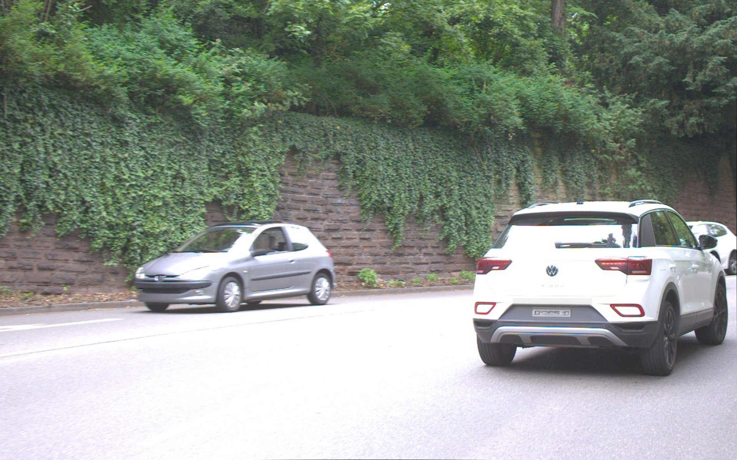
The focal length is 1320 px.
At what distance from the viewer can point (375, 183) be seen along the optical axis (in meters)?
29.0

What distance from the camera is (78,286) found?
74.7ft

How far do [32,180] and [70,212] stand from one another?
0.97 meters

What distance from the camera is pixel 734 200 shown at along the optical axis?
41.0m

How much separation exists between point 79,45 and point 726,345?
1307 centimetres

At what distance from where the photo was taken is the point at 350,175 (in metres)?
28.6

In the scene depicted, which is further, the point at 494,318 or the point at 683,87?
the point at 683,87

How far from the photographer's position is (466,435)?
8890 millimetres

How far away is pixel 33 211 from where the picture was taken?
22.2m

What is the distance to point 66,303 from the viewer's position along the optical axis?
20.9 meters

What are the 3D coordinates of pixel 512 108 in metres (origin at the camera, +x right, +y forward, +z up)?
(3.47, 31.19, 2.75)

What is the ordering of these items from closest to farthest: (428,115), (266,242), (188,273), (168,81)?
(188,273) < (266,242) < (168,81) < (428,115)

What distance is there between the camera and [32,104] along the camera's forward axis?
22.1m

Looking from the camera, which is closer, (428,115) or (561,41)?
(428,115)

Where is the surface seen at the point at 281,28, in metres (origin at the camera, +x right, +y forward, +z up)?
(-1.81, 28.31, 4.22)

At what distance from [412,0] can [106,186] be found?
30.4 ft

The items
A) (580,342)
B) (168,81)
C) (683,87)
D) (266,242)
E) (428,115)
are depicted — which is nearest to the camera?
(580,342)

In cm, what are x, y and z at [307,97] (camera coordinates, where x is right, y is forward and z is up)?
(-120, 2691, 259)

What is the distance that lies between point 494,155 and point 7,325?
668 inches

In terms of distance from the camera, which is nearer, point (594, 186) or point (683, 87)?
point (594, 186)

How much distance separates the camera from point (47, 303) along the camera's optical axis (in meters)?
20.7

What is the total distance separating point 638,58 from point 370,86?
1186 centimetres

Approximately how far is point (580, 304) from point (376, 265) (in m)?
18.1
